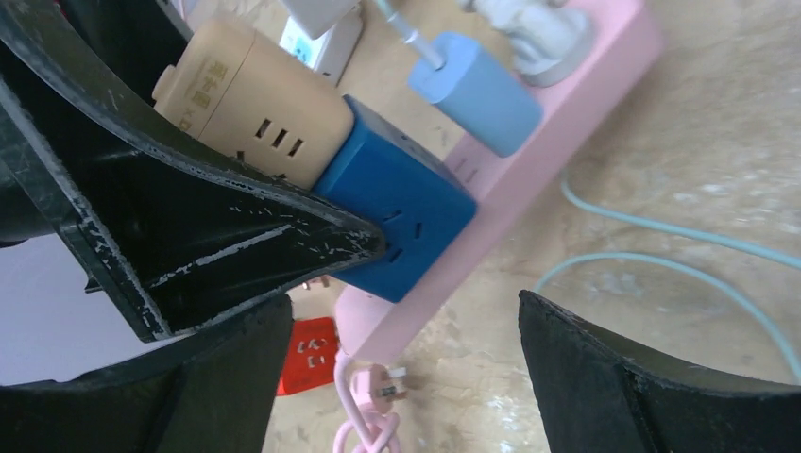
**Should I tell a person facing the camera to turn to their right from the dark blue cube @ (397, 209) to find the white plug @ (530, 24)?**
no

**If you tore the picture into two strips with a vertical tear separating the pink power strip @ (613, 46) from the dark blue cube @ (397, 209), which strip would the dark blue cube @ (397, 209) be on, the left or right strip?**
left

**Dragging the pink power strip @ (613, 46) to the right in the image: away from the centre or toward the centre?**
away from the centre

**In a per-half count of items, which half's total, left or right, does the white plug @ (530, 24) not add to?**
left

